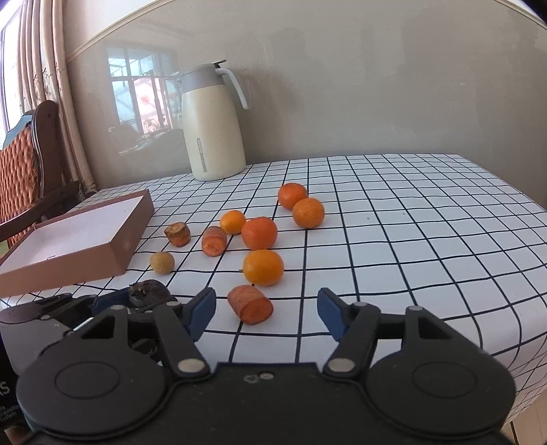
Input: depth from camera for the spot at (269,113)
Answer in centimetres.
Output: 60 centimetres
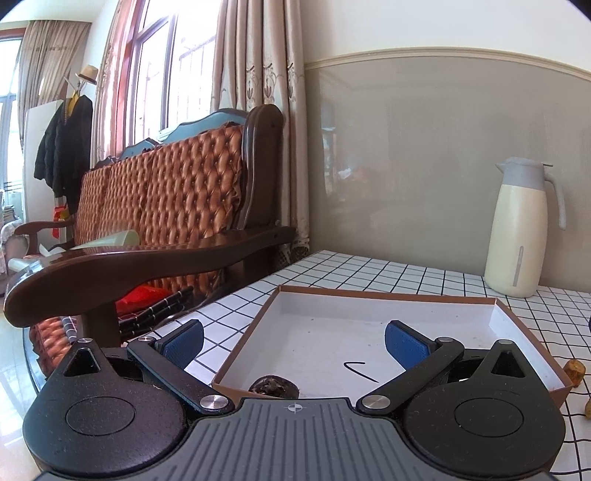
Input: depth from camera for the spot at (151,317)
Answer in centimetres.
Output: 56 centimetres
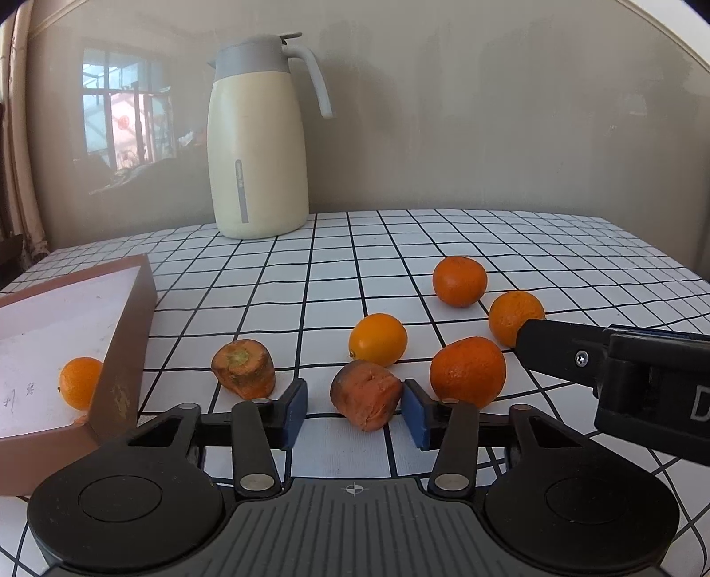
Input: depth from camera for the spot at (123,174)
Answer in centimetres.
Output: 46 centimetres
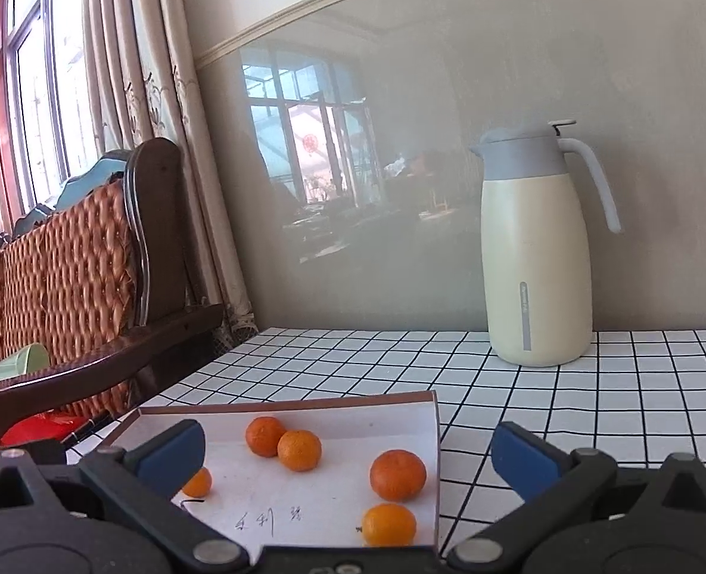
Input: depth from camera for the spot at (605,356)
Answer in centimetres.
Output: 46 centimetres
